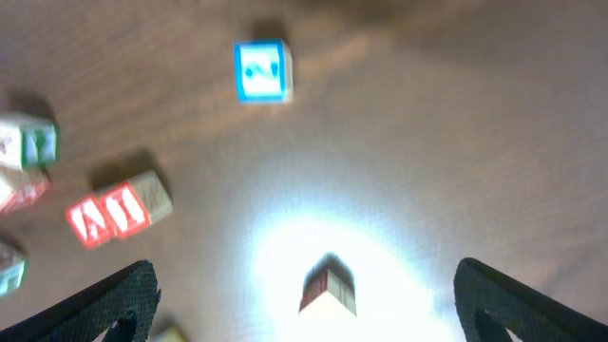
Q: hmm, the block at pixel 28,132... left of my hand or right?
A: left
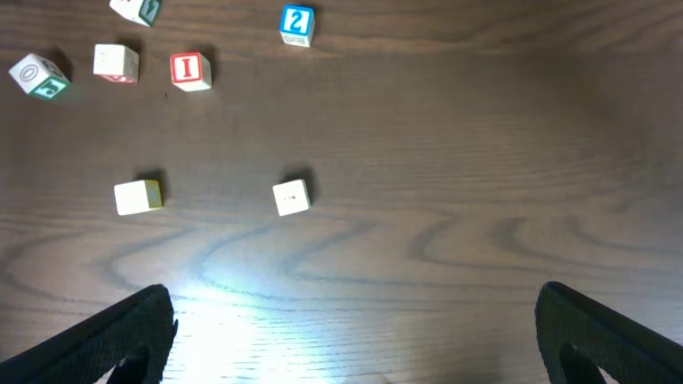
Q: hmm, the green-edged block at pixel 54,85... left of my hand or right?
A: left
